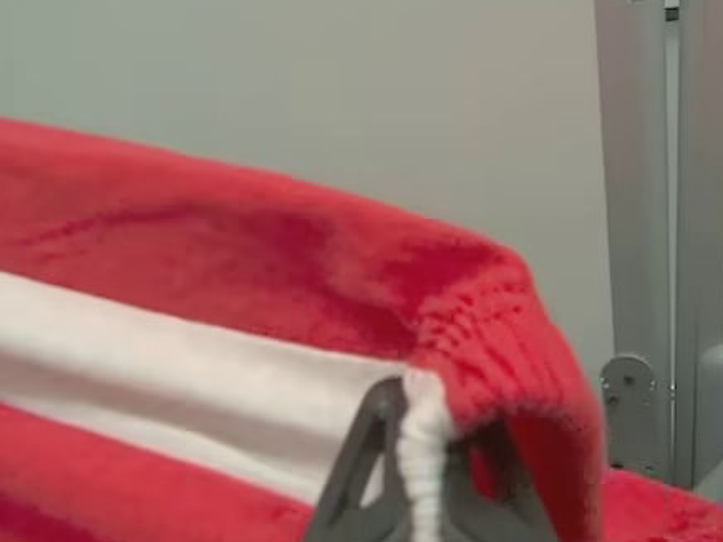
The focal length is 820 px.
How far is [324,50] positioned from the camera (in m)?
0.518

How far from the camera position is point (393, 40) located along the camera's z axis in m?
0.497

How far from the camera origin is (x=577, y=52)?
443 millimetres

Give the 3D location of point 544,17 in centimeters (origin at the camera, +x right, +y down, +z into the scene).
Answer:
(9.9, -13.5, 44.5)

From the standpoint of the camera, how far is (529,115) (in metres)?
0.474

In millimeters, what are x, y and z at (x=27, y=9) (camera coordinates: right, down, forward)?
(-228, -178, 584)

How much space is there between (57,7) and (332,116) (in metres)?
0.207

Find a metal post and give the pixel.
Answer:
(649, 156)

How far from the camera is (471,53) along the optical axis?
478 millimetres

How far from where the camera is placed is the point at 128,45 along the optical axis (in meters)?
0.570

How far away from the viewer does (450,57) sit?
48.6 centimetres

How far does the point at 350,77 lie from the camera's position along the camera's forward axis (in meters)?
0.521

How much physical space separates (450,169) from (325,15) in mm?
119
